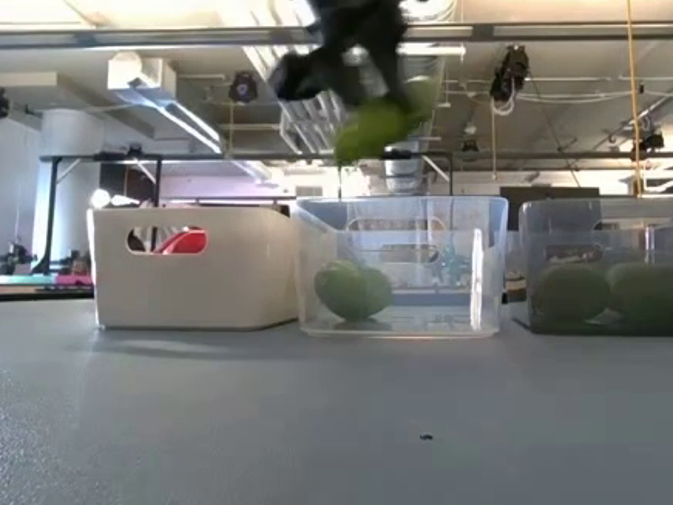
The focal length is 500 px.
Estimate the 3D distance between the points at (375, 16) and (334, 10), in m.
0.036
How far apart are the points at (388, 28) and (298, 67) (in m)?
0.103
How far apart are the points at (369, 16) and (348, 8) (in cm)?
1.9
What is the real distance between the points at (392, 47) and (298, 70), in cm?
10.1
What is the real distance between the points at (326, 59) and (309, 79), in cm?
2.4
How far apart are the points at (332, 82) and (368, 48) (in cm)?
4.8
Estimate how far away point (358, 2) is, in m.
0.431
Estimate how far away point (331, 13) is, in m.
0.420
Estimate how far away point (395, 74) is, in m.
0.441
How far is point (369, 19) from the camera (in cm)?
42.4
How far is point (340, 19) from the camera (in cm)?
44.5
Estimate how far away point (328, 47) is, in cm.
45.3
